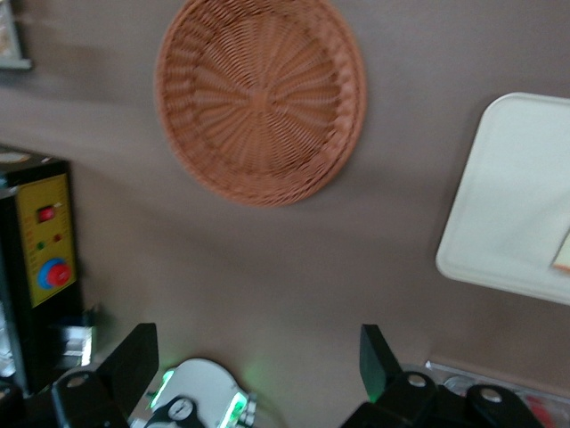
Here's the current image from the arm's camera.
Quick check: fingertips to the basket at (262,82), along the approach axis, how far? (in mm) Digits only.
356
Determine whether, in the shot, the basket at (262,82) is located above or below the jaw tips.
above
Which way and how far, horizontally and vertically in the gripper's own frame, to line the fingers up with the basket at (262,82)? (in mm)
left 21 and up 187
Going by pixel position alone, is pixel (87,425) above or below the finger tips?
below
